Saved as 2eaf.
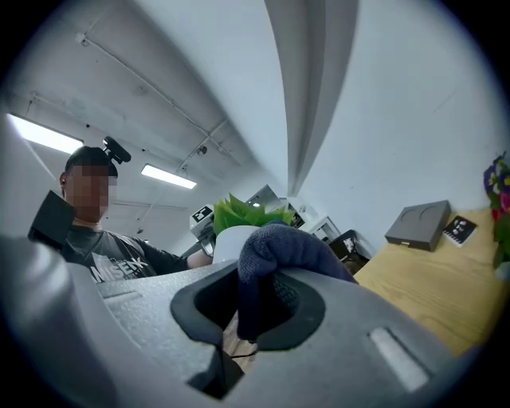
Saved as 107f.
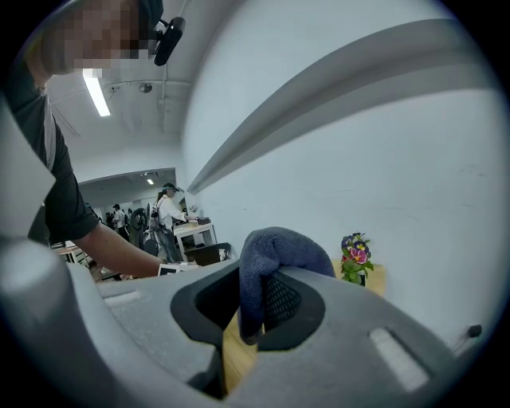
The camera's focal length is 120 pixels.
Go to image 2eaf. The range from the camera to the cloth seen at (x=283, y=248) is 9 cm.
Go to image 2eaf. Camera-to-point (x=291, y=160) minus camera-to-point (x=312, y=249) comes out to 92 cm.
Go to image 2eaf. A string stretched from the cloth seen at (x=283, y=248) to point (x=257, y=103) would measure 80 cm.
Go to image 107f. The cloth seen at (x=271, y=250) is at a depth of 9 cm.
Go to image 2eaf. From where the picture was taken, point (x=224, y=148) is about 242 cm away.
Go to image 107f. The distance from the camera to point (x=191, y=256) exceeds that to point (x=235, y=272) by 103 cm.
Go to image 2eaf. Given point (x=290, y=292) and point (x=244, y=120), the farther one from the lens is point (x=244, y=120).
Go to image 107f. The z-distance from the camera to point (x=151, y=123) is 197 cm.
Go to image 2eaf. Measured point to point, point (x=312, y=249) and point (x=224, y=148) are 269 cm apart.
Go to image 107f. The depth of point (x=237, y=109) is 58 cm.
